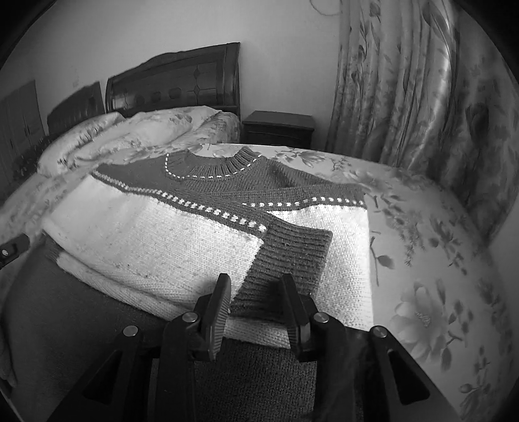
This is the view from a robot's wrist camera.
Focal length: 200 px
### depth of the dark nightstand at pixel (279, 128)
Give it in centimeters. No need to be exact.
118 cm

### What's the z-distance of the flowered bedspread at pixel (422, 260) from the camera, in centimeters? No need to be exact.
16 cm

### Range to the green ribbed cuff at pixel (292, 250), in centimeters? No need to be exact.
14 cm

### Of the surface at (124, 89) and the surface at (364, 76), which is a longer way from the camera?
the surface at (124, 89)

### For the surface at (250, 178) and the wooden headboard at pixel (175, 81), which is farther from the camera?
the wooden headboard at pixel (175, 81)

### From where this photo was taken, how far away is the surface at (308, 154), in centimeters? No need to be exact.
32 cm

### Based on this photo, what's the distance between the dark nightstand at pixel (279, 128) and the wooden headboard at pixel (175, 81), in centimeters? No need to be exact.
98 cm

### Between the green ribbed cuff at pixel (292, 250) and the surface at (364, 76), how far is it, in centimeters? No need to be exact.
91 cm

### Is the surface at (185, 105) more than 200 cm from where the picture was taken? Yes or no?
no

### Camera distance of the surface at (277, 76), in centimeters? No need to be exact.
119 cm

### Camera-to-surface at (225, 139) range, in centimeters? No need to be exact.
115 cm

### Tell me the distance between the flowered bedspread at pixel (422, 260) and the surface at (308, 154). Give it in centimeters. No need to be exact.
24 cm

